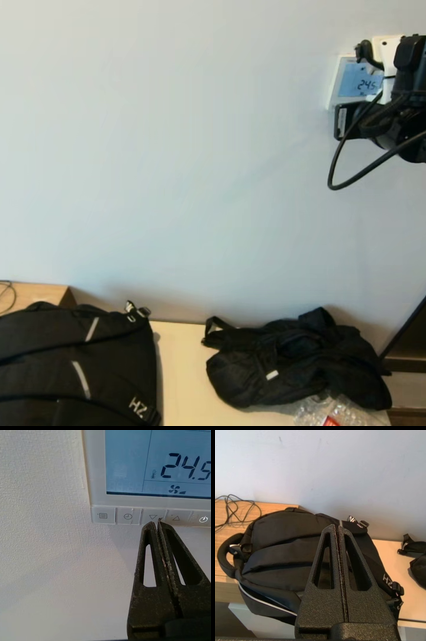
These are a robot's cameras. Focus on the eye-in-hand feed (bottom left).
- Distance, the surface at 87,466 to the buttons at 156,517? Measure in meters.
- Roughly 0.051 meters in a straight line.
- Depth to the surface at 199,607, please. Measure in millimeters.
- That's 67 millimeters.
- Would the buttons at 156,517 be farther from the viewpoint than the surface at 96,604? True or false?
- false
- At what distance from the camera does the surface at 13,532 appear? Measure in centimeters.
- Roughly 16.1 centimeters.
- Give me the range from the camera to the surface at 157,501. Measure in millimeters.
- 106 millimeters.
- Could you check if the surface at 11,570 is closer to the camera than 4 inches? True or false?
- false
